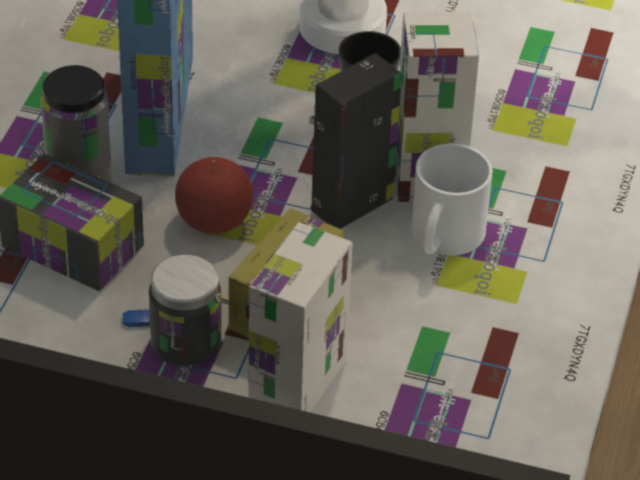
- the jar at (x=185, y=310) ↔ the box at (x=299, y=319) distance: 0.15 meters
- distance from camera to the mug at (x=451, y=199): 2.23 meters
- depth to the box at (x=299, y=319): 2.01 meters
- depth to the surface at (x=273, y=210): 2.33 meters
